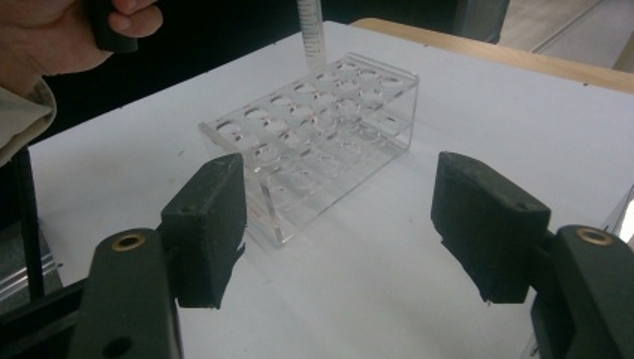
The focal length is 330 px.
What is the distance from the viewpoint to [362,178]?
278 millimetres

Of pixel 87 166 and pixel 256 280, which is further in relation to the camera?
pixel 87 166

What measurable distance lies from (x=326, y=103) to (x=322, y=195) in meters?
0.073

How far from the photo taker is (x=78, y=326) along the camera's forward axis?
50 mm

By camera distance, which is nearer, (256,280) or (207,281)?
(207,281)

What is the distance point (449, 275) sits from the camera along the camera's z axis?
0.689 ft

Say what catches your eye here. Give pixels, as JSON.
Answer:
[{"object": "clear plastic rack", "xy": [322, 138]}]

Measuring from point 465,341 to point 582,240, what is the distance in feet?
0.466

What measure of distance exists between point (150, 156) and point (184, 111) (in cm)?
8.4

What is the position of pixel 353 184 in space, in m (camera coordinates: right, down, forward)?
(0.031, 0.005, 0.274)

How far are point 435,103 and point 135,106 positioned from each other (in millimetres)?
364

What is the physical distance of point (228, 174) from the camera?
0.290ft

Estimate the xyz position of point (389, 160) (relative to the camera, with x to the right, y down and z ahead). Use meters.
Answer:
(0.065, -0.017, 0.293)

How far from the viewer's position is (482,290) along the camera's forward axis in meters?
0.081

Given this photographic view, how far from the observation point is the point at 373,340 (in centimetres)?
18.6

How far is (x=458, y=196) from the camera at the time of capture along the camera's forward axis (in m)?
0.091

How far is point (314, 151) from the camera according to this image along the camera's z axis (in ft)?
0.699

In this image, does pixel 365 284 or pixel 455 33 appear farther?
pixel 455 33
